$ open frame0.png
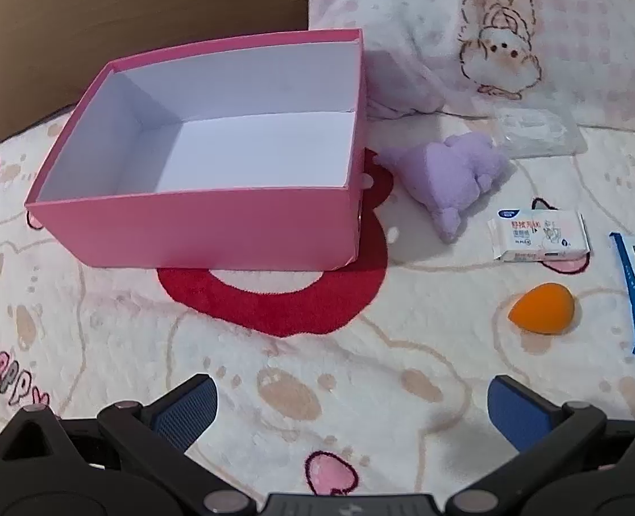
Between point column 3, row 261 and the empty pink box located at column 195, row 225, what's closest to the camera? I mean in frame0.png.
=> The empty pink box located at column 195, row 225
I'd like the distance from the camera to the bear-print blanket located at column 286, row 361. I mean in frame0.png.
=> Approx. 32.2 cm
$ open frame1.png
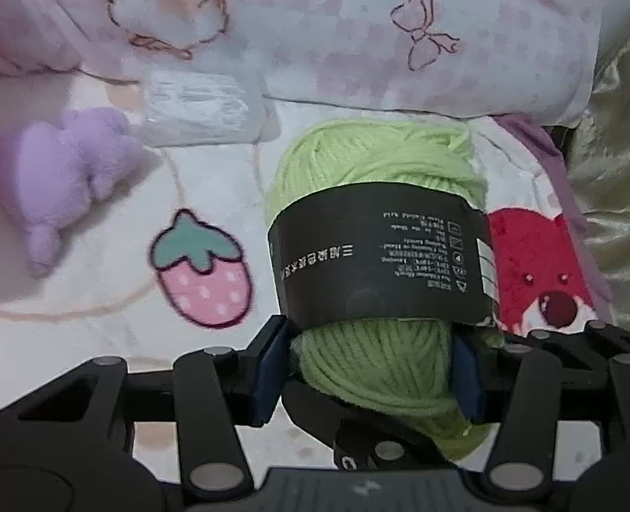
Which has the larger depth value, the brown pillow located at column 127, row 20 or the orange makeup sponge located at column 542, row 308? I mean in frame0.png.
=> The brown pillow
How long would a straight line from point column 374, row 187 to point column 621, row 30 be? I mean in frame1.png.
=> Approx. 87.9 cm
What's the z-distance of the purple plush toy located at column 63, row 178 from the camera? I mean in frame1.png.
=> Approx. 29.5 cm
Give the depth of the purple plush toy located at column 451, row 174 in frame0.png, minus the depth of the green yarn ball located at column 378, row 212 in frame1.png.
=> 24.1 cm
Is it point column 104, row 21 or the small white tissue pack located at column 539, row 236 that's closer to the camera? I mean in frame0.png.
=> The small white tissue pack located at column 539, row 236
